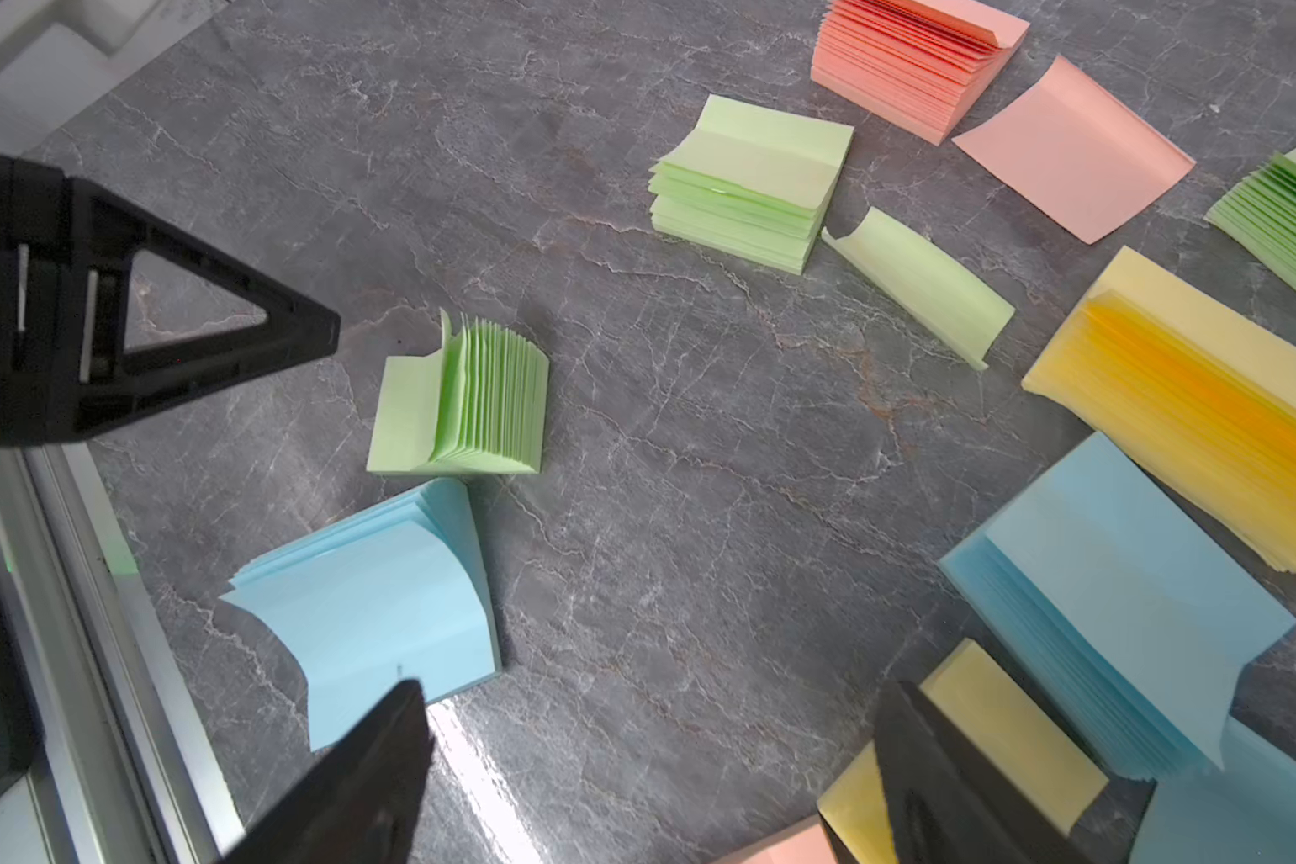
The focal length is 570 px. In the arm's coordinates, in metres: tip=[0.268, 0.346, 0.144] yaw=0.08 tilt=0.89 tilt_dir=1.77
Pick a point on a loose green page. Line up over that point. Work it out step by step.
Loose green page: pixel (918, 283)
Spot straight below the gripper: (703, 685)
Error right in the picture ≈ 0.104 m
Error up in the picture ≈ 0.156 m
Picture right, in the arm's axes = (cos(yaw), sin(yaw)) = (cos(0.08), sin(0.08)) = (0.997, 0.080)
Picture up, in the arm's axes = (-sin(yaw), cos(yaw)) = (-0.080, 0.997)
Move = error right × picture right + error up × picture up = 0.104 × (0.997, 0.080) + 0.156 × (-0.080, 0.997) = (0.091, 0.164) m
Target = tip + move = (0.268, 0.346) + (0.091, 0.164) = (0.359, 0.510) m
Length of the move = √(0.091² + 0.164²) = 0.188 m
Lined up to begin with (within 0.02 m)? 0.188 ≥ 0.02, so no
